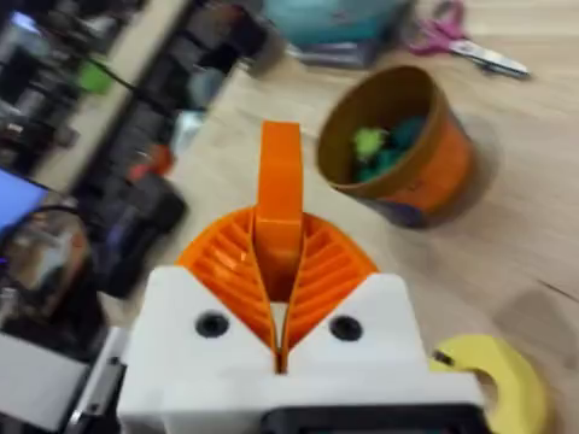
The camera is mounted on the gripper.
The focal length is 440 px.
Which is further into the scene, the spot at (75, 142) or the spot at (157, 218)? Reply in plain English.
=> For the spot at (75, 142) versus the spot at (157, 218), the deeper object is the spot at (75, 142).
How much distance lies between the spot at (510, 218) and the spot at (490, 382), point to point? Use centimetres. Reply in plain English.
=> A straight line from the spot at (510, 218) to the spot at (490, 382) would be 14.8 cm long.
which one closer to camera, the spot at (490, 382) or the spot at (510, 218)? Reply in plain English.
=> Between the spot at (490, 382) and the spot at (510, 218), the one closer to the camera is the spot at (490, 382).
